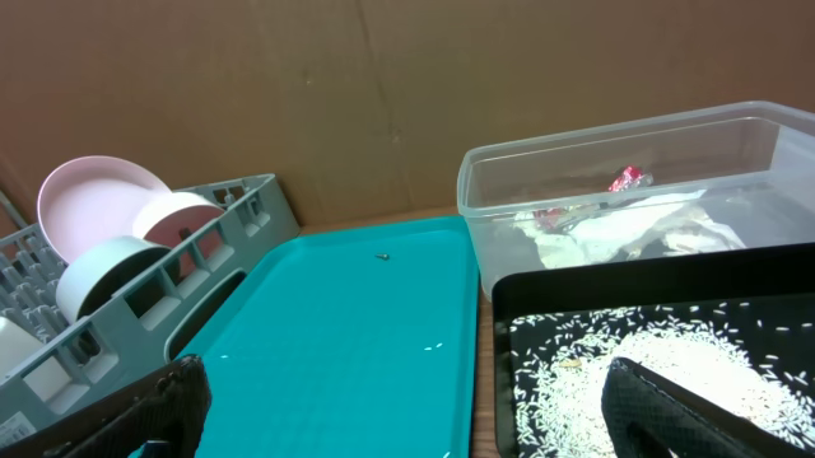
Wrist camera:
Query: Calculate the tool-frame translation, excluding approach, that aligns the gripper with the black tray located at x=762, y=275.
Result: right 27.9 cm; down 9.6 cm
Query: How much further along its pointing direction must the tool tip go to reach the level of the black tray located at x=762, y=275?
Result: about 20.7 cm
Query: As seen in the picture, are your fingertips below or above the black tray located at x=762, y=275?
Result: below
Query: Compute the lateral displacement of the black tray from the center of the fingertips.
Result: right 27.9 cm
